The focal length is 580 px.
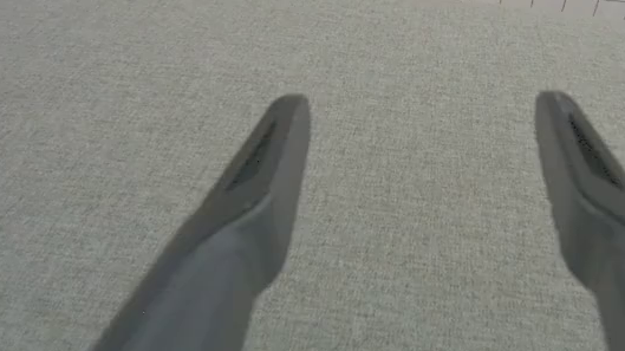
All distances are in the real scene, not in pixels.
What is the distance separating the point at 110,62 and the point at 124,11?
0.188 feet

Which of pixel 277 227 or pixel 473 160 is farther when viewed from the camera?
pixel 473 160

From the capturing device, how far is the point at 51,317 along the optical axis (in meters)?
0.207

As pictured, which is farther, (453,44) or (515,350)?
(453,44)

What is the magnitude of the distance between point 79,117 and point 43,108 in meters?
0.021

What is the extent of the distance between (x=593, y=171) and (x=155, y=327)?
67 mm

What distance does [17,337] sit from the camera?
20.3cm

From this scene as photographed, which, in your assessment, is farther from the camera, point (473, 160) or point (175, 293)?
point (473, 160)

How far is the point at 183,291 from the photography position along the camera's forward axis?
75 mm

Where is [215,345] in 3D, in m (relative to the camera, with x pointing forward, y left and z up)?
(0.076, 0.011, -0.020)

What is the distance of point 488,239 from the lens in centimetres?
22.0

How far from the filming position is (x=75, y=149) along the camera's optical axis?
0.262m

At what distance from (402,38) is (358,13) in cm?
4.1

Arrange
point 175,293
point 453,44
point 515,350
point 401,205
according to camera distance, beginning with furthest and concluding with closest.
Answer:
point 453,44
point 401,205
point 515,350
point 175,293

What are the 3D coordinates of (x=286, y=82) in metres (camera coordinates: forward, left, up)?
(0.292, 0.013, 0.047)

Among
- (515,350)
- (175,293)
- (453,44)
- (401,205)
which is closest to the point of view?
(175,293)

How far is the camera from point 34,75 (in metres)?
0.306

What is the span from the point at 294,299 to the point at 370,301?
0.025m

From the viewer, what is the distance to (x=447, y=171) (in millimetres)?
244

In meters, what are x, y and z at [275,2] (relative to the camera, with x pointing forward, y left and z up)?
(0.358, 0.024, 0.109)

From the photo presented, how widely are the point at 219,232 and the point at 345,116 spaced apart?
0.636 feet

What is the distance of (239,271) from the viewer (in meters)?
0.082

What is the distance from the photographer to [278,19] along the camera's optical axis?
1.112ft
